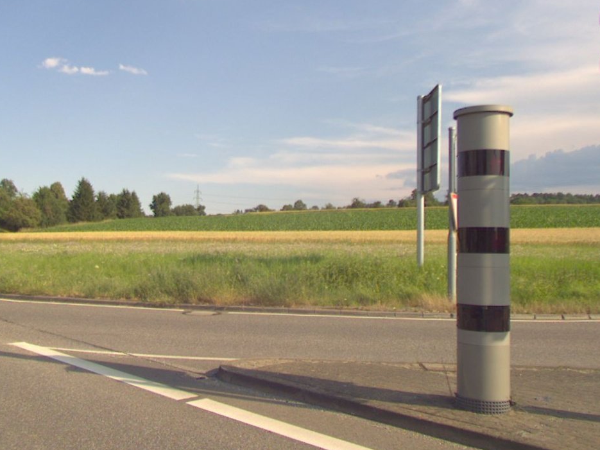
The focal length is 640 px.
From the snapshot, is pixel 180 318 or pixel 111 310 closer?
pixel 180 318

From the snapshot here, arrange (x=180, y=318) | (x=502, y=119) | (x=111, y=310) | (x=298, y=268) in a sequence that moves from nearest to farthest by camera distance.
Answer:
(x=502, y=119)
(x=180, y=318)
(x=111, y=310)
(x=298, y=268)

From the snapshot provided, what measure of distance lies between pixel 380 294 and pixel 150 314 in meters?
5.14

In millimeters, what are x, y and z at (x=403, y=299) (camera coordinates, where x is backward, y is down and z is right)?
(-14099, 1538, 2149)

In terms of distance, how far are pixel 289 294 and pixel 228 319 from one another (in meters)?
1.91

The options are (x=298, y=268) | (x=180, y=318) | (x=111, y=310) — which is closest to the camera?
(x=180, y=318)

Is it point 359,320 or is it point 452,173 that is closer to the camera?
point 359,320

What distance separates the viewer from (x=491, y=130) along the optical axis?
5279mm

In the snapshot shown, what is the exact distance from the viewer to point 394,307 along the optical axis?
13.1 meters

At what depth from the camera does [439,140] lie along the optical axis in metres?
16.0

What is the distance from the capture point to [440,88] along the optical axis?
16.1 m

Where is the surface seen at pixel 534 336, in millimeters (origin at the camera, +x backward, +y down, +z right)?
(-10226, 1634, 3461)

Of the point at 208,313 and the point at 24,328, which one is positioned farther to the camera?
the point at 208,313

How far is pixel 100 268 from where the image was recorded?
722 inches

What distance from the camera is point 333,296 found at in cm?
1412

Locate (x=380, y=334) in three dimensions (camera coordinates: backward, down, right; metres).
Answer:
(-10.05, 1.62, 1.19)

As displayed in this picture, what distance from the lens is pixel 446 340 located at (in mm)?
9575

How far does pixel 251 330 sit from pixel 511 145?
5888 mm

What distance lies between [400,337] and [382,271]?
20.9 feet

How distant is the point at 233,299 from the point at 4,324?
468 centimetres

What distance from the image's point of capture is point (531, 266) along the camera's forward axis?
683 inches

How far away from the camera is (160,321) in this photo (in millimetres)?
11016

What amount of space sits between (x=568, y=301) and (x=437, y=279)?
3.17m
